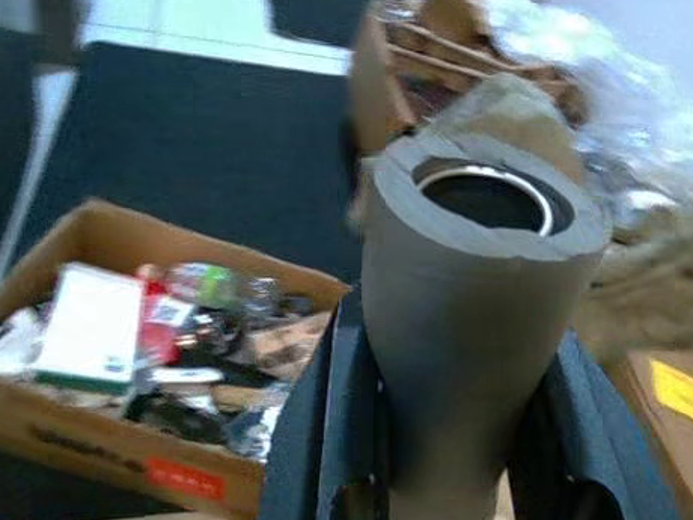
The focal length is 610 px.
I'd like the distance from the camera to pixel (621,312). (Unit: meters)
0.826
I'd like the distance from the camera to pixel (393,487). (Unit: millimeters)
90
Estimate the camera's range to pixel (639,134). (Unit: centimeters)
97.1
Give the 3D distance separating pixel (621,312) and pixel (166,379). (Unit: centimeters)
62.2
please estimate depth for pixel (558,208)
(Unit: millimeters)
71
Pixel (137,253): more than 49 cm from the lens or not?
Yes.
